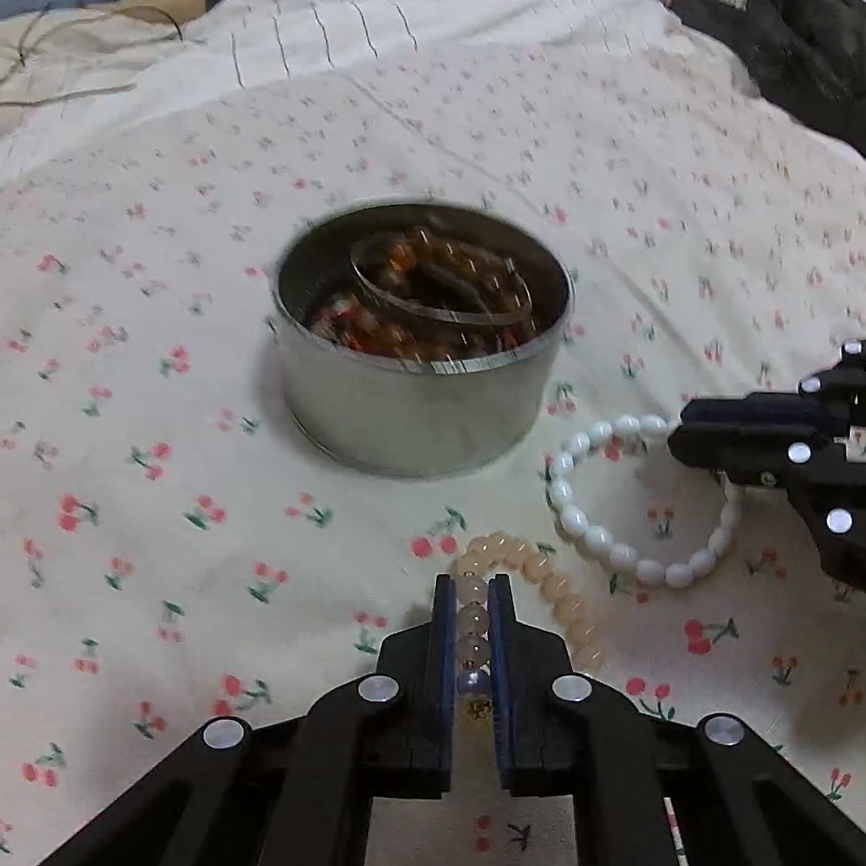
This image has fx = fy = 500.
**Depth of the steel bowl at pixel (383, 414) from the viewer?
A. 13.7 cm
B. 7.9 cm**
A.

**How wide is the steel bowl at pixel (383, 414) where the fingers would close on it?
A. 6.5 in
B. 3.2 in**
B.

